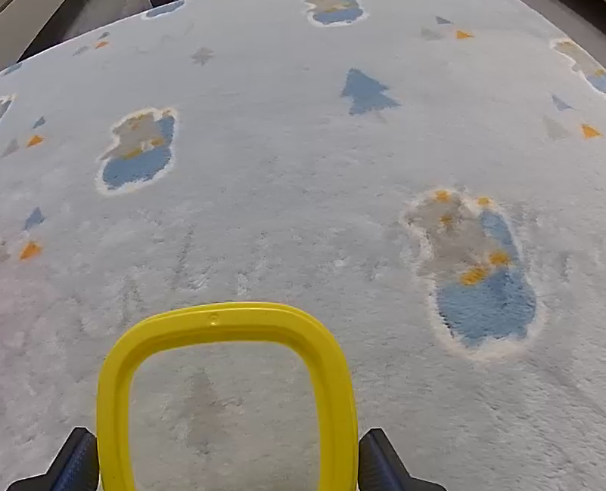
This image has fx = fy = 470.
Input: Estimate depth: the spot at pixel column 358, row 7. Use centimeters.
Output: Approx. 38.2 cm.
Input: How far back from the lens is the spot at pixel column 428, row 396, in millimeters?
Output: Approx. 159 mm.
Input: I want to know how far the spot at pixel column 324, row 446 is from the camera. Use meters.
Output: Approx. 0.103 m.
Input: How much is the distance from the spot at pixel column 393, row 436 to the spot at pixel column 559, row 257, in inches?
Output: Approx. 4.5 in.
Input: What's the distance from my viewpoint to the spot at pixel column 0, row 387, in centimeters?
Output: Approx. 18.3 cm.
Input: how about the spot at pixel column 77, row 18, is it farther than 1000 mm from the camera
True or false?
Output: True.
